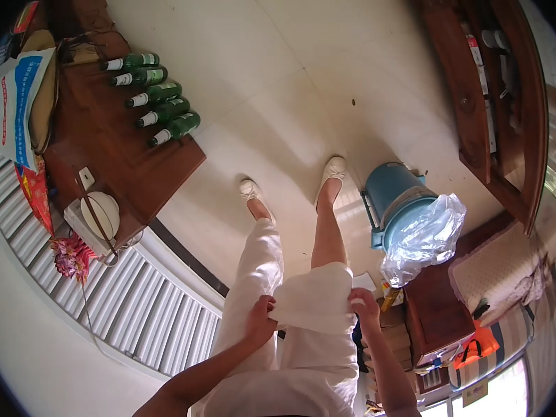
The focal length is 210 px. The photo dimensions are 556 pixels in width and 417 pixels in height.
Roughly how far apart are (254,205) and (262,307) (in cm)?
47.0

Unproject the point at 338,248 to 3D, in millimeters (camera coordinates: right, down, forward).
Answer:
(176, 118, 602)

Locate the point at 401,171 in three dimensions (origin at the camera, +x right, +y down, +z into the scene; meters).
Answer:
(0.462, -0.138, 0.695)

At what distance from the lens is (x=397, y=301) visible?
3.583 feet

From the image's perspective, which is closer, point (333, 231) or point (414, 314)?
point (333, 231)

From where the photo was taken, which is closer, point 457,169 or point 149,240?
point 457,169

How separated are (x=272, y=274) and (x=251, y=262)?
84mm

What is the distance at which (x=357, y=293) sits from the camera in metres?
0.472

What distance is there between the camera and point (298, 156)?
0.779 meters

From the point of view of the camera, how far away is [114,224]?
15.23 inches

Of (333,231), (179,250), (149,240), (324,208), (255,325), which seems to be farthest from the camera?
(179,250)

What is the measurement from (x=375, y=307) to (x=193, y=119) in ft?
2.620

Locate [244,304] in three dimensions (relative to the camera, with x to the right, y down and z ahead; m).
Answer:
(-0.097, 0.274, 0.564)

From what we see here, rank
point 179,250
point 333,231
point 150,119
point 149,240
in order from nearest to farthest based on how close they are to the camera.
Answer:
point 150,119 < point 333,231 < point 149,240 < point 179,250

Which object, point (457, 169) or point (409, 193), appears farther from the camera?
point (457, 169)

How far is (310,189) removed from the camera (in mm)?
851

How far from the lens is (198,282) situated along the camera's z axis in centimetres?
108.7

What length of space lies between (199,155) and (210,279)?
0.775 m

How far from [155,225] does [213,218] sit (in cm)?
32.7

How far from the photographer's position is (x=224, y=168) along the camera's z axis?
2.789 ft

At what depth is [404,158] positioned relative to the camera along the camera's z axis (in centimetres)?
73.5

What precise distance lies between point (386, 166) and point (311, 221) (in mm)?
406

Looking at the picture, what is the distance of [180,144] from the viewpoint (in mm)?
682
